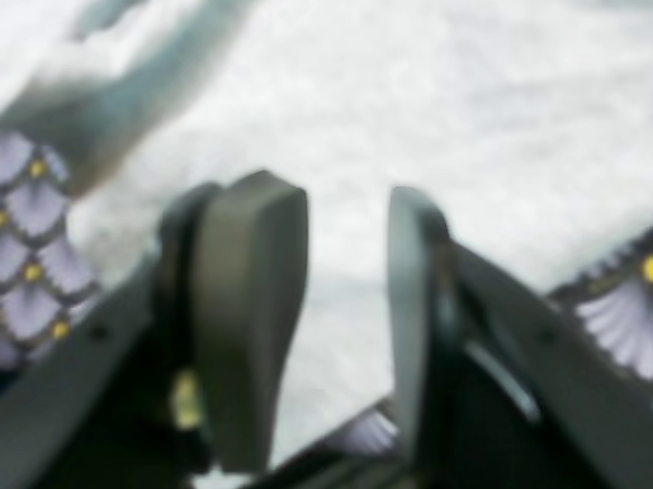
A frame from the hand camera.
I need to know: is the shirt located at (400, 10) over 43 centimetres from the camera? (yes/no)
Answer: no
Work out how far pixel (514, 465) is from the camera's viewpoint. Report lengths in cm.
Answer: 7.6
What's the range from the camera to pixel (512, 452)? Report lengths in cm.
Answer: 7.6
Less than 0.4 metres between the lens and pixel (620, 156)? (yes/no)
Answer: yes
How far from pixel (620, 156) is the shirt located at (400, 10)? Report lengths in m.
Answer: 0.080
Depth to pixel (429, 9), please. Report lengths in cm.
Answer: 21.1
